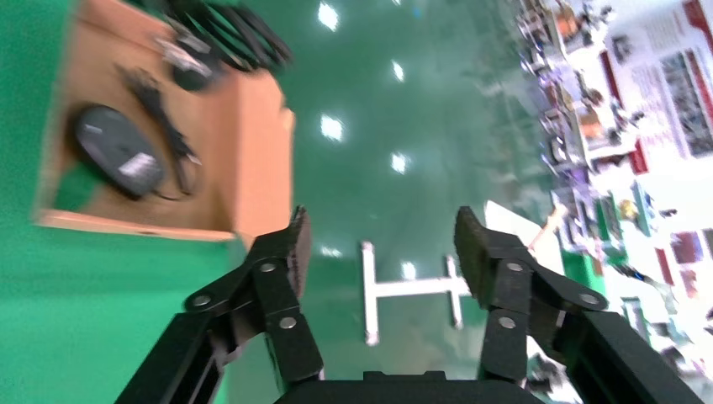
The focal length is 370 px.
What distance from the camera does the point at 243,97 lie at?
0.468m

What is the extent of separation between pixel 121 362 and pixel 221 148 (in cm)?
24.9

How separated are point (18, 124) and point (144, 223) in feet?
0.423

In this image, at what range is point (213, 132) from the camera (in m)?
0.452

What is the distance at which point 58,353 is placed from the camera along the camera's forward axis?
0.998ft

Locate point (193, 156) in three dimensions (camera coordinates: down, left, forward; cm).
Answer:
(-5.8, 19.3, 42.8)

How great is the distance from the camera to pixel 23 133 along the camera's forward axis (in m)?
0.312

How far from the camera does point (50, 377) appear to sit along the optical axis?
29.9 cm

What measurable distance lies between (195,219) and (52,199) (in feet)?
0.430

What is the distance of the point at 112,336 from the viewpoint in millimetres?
336

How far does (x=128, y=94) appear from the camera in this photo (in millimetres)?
384

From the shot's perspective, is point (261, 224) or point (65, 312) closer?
point (65, 312)

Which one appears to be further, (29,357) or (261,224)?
(261,224)

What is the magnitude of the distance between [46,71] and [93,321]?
0.232 m

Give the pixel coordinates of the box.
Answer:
(252,151)

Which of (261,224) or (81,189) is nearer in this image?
(81,189)

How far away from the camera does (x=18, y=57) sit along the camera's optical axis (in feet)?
1.046

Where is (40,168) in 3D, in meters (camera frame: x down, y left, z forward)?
(-0.033, 0.278, 0.317)
